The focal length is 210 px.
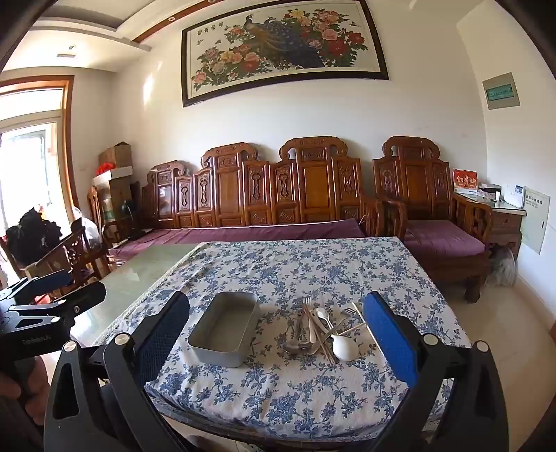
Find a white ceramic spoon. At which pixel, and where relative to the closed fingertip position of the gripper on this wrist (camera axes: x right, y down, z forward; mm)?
(342, 347), offset (135, 195, 252)

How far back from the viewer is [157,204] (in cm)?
193.0

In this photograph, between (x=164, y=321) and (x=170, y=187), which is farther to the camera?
(x=170, y=187)

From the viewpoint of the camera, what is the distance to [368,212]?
1231 millimetres

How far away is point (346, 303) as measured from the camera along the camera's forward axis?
1.779ft

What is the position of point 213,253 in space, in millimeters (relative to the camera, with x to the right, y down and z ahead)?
(-287, 85, 951)

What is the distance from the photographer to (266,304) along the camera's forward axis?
0.583 metres

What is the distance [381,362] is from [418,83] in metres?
1.979

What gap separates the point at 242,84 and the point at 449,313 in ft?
6.449

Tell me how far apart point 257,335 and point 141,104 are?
2522mm

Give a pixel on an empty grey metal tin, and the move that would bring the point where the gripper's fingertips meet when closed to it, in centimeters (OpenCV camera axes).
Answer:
[226,330], offset (-12.7, 20.3, 36.3)

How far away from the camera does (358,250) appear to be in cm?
83.8

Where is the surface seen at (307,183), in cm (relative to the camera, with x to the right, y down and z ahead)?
(23.5, -38.8, 158.3)

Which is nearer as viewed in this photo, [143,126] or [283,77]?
[283,77]

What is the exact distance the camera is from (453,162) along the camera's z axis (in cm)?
129.1

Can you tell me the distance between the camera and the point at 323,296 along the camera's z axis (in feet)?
1.922

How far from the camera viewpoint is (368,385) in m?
0.298

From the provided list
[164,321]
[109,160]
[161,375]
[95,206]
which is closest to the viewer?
[164,321]

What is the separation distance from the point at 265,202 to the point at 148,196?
1298 mm
